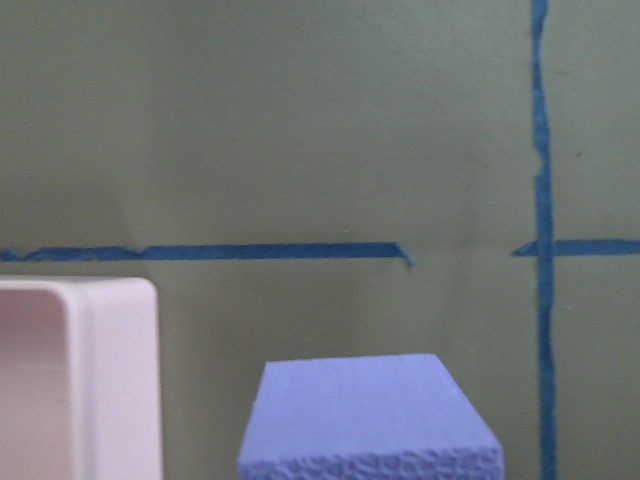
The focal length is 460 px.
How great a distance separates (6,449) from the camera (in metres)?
0.33

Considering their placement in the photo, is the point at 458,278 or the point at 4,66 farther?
the point at 4,66

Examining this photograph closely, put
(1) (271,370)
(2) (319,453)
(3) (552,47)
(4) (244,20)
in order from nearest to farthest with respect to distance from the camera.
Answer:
(2) (319,453)
(1) (271,370)
(3) (552,47)
(4) (244,20)

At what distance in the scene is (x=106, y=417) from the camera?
0.24 metres

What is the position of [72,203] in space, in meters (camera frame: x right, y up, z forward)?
(-0.172, 0.024, 0.320)

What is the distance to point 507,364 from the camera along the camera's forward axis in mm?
291

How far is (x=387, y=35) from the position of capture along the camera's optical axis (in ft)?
0.96

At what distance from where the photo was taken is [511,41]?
28.6cm

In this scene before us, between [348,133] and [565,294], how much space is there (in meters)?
0.17

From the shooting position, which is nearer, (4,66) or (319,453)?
(319,453)

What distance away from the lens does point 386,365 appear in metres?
0.18

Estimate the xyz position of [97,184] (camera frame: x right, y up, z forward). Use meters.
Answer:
(-0.154, 0.037, 0.318)

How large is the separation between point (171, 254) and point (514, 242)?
0.733 feet

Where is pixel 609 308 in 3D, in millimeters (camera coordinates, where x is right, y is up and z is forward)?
(177, -43, 284)

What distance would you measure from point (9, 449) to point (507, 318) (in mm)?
353

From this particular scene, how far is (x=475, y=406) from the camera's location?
29.4 cm

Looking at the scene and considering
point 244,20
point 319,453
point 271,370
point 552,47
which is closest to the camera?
point 319,453

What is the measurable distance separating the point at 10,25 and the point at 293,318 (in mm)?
285

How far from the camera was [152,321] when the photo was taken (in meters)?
0.30

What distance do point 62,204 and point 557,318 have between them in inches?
13.23

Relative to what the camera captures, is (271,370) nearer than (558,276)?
Yes

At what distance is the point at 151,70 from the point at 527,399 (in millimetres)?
325

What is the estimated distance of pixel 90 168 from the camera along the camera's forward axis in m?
0.32
